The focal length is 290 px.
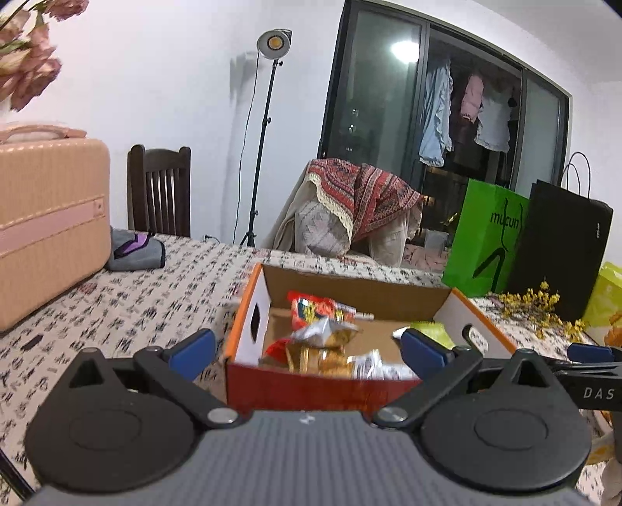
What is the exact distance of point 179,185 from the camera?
1052mm

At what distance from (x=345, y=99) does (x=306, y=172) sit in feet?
3.172

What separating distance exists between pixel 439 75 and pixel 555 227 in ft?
7.906

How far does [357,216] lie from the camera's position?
3.792 ft

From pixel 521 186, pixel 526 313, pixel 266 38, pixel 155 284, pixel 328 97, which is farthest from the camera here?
pixel 521 186

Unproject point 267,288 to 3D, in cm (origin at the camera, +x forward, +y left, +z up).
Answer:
(43.9, 6.2, -4.4)

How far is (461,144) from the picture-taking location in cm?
266.3

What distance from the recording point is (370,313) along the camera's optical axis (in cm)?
46.0

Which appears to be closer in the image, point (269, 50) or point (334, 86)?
point (269, 50)

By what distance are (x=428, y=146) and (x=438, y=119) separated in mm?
286

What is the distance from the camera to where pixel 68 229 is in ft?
1.061

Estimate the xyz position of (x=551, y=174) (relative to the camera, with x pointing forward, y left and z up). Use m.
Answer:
(1.974, -2.329, 0.819)

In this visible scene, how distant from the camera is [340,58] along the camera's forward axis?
1.702 meters

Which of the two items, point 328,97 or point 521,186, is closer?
point 328,97

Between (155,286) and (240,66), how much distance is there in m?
1.647

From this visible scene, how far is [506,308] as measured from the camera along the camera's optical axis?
0.523 m

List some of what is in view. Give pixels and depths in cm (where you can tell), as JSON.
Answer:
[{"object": "open cardboard box", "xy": [248, 311], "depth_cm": 30.9}, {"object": "pink case", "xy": [46, 225]}, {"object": "red-yellow bag", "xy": [315, 307], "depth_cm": 40.9}]

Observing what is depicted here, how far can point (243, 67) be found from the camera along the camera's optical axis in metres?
1.513
